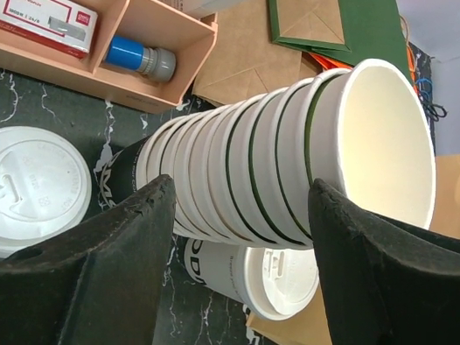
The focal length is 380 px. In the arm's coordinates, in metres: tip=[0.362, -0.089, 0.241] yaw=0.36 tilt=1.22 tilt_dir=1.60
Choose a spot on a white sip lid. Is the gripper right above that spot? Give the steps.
White sip lid: at (17, 180)
Spot straight below the gripper: (85, 200)
Gap right in the picture: about -0.045 m
Gap up in the picture: about 0.012 m
Picture right, in the arm's axes = (cos(yaw), sin(yaw)) = (cos(0.36), sin(0.36)) = (0.936, 0.352)
Picture up, in the arm's axes = (-sin(yaw), cos(yaw)) = (-0.352, 0.936)
Move = gap right * picture right + gap up * picture up = -0.045 * (0.936, 0.352) + 0.012 * (-0.352, 0.936) = (-0.046, -0.005) m
New position = tip + move = (0.362, -0.089) + (-0.046, -0.005) = (0.316, -0.094) m
Length of the move = sqrt((-0.046)^2 + (-0.005)^2) = 0.046 m
Lined up (within 0.02 m)? 0.046 >= 0.02, so no
